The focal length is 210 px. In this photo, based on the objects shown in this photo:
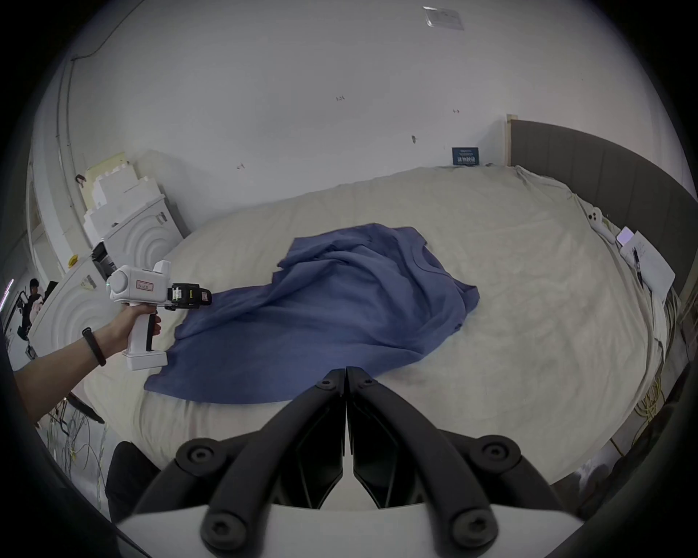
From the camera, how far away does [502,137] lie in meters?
0.81

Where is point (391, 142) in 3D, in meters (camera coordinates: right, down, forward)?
(0.219, -0.718, 0.915)

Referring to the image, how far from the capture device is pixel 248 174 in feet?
3.31

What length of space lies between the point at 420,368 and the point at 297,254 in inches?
12.74

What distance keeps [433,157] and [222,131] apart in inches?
47.24

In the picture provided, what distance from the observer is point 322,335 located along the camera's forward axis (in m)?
0.28

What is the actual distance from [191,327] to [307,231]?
393mm

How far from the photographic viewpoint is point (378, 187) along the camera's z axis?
803mm

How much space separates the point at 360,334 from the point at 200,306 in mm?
382

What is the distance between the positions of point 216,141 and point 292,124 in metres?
0.48

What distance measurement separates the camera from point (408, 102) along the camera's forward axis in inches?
30.35

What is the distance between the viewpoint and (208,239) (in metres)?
0.79

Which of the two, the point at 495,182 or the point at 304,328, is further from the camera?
the point at 495,182

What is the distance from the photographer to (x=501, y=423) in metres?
0.15

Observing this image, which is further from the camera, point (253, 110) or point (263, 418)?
point (253, 110)

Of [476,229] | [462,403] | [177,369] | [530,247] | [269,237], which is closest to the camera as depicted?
[462,403]

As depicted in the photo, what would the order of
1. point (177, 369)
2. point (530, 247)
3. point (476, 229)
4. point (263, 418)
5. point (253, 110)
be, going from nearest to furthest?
1. point (263, 418)
2. point (177, 369)
3. point (530, 247)
4. point (476, 229)
5. point (253, 110)

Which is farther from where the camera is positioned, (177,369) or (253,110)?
(253,110)

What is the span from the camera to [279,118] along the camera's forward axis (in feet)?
2.70

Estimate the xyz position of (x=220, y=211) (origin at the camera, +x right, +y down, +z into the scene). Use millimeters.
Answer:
(-843, -446, 1145)

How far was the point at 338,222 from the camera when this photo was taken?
583 mm

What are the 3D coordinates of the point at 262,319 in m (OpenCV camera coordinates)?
(-0.149, 0.069, 0.331)

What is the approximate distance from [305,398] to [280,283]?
0.32 metres
